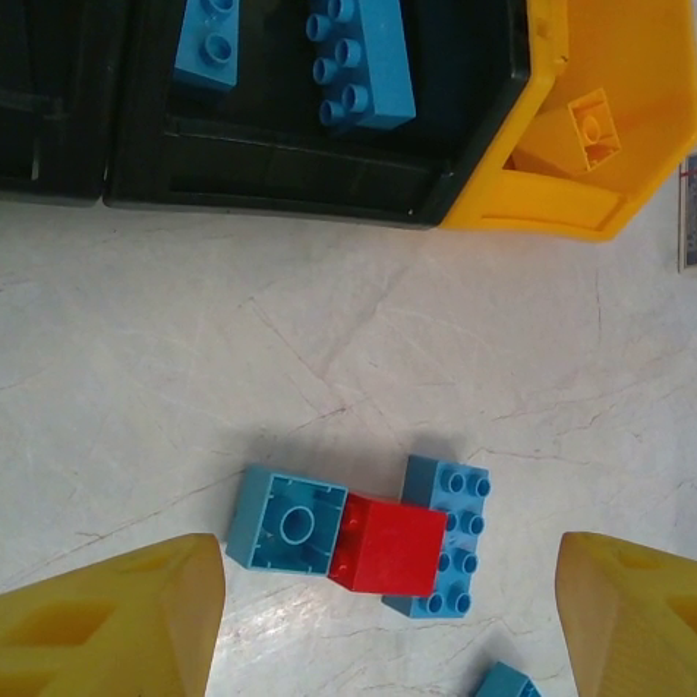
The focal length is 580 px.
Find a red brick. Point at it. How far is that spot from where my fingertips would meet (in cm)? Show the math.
Where the fingertips would meet: pixel (388, 564), depth ≈ 9.3 cm
Red brick: pixel (390, 543), depth ≈ 20.6 cm
Forward = object depth - fingertip depth = 20.6 - 9.3 = 11.3 cm
Right of the fingertips ≈ 0.1 cm
Down from the fingertips ≈ 3.5 cm
Total distance = √(forward² + right² + down²) = √(11.3² + 0.1² + 3.5²) = 11.8 cm
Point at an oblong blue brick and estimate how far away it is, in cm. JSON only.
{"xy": [450, 538], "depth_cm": 24.0}
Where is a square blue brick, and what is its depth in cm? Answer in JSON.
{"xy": [287, 523], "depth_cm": 19.6}
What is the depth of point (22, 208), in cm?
16.7
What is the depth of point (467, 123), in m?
0.196
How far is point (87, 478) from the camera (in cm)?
17.6
